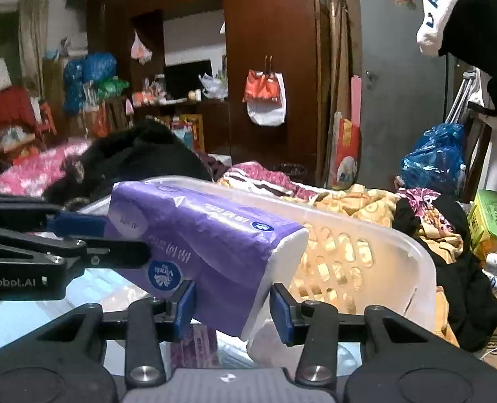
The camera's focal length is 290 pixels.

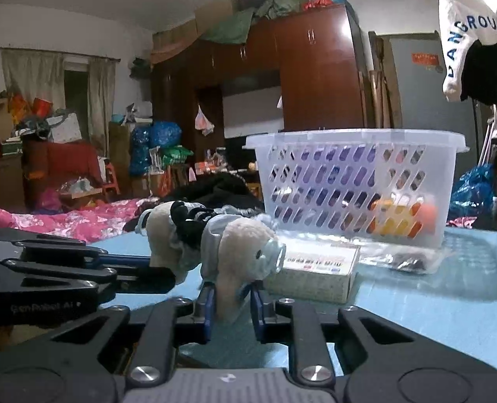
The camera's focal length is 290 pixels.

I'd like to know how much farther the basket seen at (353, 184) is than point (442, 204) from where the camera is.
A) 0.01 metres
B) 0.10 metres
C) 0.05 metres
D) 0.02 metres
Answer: C
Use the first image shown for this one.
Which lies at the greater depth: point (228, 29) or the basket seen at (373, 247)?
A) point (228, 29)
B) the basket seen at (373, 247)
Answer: A
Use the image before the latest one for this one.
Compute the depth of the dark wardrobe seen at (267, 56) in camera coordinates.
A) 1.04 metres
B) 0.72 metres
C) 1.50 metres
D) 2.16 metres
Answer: D
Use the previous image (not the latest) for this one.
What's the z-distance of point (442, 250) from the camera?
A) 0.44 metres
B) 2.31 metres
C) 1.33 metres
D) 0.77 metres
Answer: D
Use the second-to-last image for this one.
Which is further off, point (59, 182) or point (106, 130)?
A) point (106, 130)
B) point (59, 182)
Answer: A
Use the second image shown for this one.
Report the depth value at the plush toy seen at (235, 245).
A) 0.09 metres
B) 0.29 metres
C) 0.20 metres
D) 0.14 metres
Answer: D
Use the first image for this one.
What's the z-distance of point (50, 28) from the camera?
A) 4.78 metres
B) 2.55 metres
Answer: B
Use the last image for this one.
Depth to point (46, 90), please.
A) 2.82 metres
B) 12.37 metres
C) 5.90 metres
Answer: A
